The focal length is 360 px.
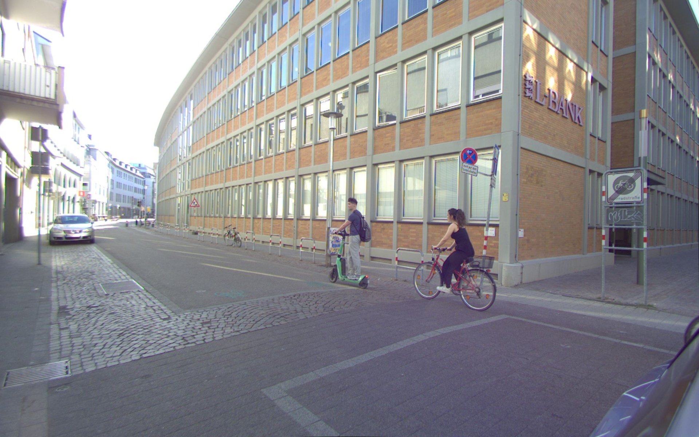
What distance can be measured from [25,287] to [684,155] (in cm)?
3306

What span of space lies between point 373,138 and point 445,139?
308 cm

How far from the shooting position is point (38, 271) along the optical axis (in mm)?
9114

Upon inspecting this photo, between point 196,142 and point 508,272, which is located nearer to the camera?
point 508,272

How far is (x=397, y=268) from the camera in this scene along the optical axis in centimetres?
1110

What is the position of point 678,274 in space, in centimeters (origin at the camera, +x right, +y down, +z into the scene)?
(1028, 178, 1114)

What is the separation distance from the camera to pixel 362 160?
13.5m

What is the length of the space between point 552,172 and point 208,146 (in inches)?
980

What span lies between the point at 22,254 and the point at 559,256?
57.7ft

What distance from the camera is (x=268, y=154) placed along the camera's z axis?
64.9 ft

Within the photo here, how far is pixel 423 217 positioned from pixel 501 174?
2770 millimetres

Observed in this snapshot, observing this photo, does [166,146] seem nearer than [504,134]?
No

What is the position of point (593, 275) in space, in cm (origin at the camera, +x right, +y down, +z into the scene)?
(710, 169, 1032)

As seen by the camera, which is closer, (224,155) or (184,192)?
(224,155)

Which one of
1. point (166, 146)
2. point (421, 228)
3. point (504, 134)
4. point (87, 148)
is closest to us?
point (504, 134)

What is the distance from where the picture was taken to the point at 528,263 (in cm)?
912

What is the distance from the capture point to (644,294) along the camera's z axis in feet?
26.0

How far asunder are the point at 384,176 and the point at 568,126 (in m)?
5.94

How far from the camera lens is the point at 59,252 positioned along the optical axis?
13.4 meters

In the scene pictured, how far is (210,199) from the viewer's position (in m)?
28.1

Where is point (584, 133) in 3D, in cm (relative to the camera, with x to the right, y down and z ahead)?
(814, -265, 1229)

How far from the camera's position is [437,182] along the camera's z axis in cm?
1104

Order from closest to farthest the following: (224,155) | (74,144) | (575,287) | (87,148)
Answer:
(575,287), (224,155), (74,144), (87,148)
